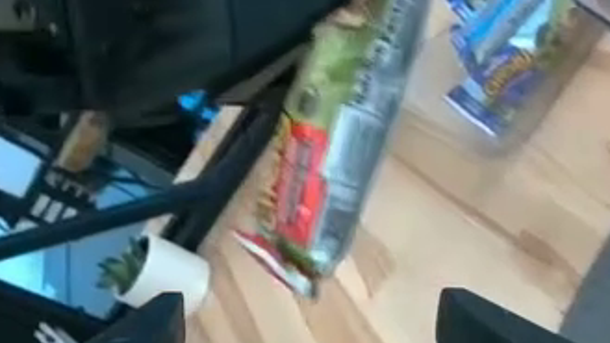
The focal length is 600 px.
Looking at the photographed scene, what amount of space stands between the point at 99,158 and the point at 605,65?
5.134 ft

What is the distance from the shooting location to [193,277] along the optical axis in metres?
0.607

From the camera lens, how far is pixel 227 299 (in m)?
0.574

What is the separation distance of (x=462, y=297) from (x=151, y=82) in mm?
114

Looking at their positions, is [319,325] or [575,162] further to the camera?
[319,325]

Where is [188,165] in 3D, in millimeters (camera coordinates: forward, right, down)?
(830, -162, -7)

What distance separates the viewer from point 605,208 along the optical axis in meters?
0.317

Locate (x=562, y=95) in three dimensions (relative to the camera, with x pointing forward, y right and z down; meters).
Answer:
(0.377, 0.154, -0.045)

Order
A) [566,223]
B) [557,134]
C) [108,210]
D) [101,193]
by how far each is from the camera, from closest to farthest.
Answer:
[566,223] < [557,134] < [108,210] < [101,193]

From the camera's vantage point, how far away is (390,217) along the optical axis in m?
0.447

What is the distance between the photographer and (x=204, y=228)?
26.53 inches

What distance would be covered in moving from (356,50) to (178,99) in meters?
0.053

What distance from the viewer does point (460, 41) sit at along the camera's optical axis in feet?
1.508

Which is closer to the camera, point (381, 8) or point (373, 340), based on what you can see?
point (381, 8)

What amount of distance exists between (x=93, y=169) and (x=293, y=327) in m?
1.417

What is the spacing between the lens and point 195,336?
1.933 ft

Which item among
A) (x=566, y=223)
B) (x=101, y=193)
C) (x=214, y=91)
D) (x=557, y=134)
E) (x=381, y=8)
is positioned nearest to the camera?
(x=381, y=8)

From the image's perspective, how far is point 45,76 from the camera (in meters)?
0.176

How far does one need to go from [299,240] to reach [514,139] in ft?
0.869

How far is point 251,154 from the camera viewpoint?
26.00 inches

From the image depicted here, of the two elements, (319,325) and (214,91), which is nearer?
(214,91)

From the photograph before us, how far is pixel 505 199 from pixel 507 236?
0.026 meters

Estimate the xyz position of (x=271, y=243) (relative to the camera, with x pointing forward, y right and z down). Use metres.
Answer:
(0.172, -0.010, 0.021)
